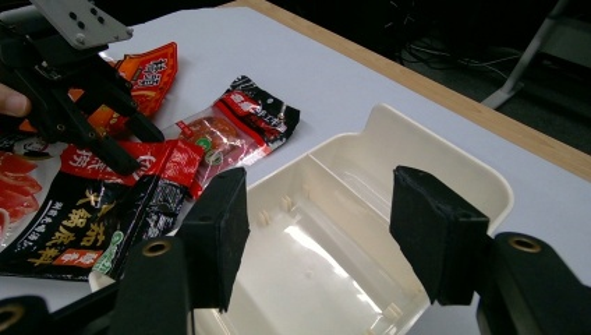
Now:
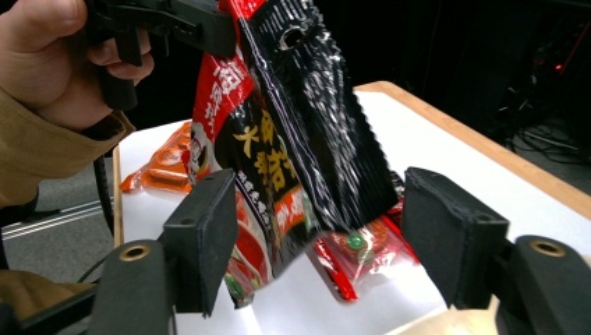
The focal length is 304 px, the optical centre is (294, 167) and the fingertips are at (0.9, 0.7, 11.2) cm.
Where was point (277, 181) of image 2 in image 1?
out of view
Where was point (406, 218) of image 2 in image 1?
[49, 21]
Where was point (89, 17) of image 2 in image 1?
out of view
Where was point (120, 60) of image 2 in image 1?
out of view
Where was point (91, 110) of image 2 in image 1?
out of view
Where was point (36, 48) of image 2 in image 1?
out of view
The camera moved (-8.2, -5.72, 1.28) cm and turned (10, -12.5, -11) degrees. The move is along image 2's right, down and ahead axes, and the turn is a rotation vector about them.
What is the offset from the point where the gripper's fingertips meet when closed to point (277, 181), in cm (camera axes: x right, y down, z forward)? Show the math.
In image 1: out of view, so can't triangulate
Depth by eye ≈ 14.2 cm
Right of the camera = (x − centre x) × depth / focal length = (277 − 294) × 14.2 / 304 = -0.8 cm
Down from the camera = (y − centre y) × depth / focal length = (181 − 167) × 14.2 / 304 = 0.7 cm
Offset = (right, down, depth) − fingertips = (-0.8, 0.7, 14.2) − (0.9, 0.7, 11.2) = (-1.7, 0.0, 3.0) cm
Between the fingers? no
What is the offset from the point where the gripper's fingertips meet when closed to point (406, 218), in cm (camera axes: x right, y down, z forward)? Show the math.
In image 1: (49, 21)
Lens distortion: small
Without the rotation = (49, 21) rotated by (-10, 12.5, 11) degrees = (176, 65)
Shift in x = 176 − 406 = -230 px
Pixels from centre = 176 − 294 = -118 px
Depth = (focal length × move right − pixels from centre × move ahead) / shift = (304 × (-8.2) − (-118) × 1.28) / (-230) = (-2492.8 − (-151.04)) / (-230) = -2341.76 / (-230) = 10.2 cm
Right of the camera = (x − centre x) × depth / focal length = (406 − 294) × 10.2 / 304 = 3.8 cm
Down from the camera = (y − centre y) × depth / focal length = (218 − 167) × 10.2 / 304 = 1.7 cm
Offset = (right, down, depth) − fingertips = (3.8, 1.7, 10.2) − (0.9, 0.7, 11.2) = (2.9, 1.0, -1.0) cm
Between the fingers? maybe
